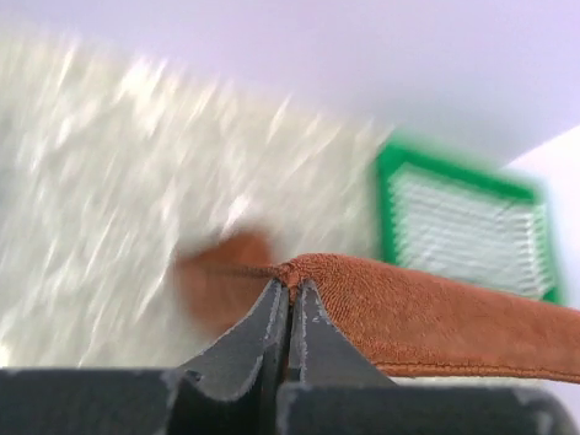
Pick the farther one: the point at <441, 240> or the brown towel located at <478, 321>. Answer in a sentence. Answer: The point at <441, 240> is the farther one.
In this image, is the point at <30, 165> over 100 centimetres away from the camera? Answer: no
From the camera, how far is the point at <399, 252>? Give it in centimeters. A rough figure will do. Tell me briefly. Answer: Depth: 71 centimetres.
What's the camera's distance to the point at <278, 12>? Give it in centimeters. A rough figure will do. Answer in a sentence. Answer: It's about 56 centimetres away.
